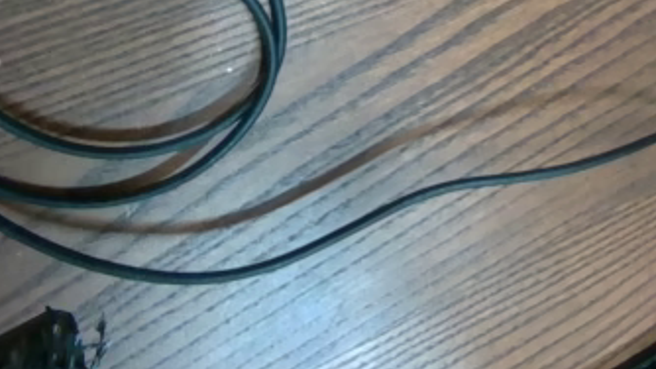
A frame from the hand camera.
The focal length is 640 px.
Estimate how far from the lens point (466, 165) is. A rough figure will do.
approx. 24 centimeters

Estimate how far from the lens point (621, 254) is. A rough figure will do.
approx. 28 centimeters

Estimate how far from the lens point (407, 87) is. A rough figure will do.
approx. 22 centimeters

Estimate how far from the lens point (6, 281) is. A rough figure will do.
approx. 21 centimeters

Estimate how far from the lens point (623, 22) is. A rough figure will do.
approx. 23 centimeters

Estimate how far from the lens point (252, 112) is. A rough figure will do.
approx. 21 centimeters

